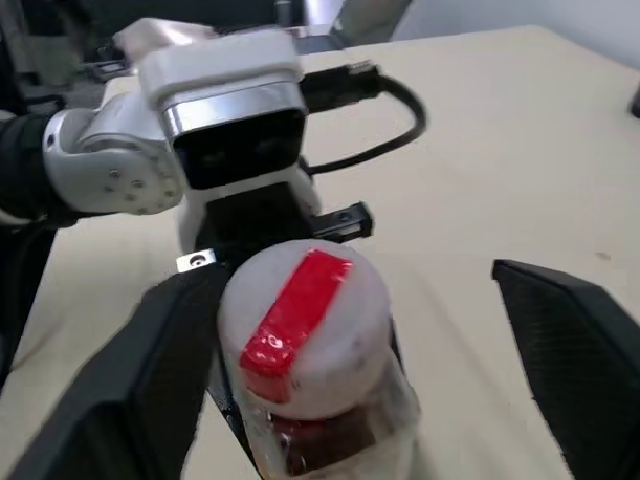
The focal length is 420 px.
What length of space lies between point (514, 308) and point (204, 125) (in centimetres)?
9.7

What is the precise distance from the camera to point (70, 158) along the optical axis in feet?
0.709

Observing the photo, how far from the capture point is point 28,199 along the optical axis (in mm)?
234

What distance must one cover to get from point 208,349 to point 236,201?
8.8 cm

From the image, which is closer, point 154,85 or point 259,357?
point 259,357

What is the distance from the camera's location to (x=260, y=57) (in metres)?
0.127

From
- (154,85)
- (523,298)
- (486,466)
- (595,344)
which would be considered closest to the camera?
(595,344)

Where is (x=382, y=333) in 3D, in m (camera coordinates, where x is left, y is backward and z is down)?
(-0.014, -0.091, 0.021)

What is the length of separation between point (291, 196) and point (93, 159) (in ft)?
0.386

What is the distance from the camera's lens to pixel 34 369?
11.54 inches

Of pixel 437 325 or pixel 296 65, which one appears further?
pixel 437 325

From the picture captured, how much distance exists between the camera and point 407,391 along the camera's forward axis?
0.115m

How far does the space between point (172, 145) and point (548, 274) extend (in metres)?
0.106

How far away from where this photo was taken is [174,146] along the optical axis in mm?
123

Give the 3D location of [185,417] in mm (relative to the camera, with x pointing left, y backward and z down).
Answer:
(24, -74, 32)

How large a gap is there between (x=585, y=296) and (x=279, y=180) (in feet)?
0.392

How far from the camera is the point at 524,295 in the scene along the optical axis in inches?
3.55

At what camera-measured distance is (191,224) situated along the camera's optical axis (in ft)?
0.605

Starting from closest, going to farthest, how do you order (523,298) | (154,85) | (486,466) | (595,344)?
(595,344), (523,298), (154,85), (486,466)

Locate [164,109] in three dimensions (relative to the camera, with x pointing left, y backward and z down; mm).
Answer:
(46, -123, -39)

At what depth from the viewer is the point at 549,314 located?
80 millimetres

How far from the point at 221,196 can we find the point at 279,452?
97mm

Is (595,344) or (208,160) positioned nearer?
(595,344)
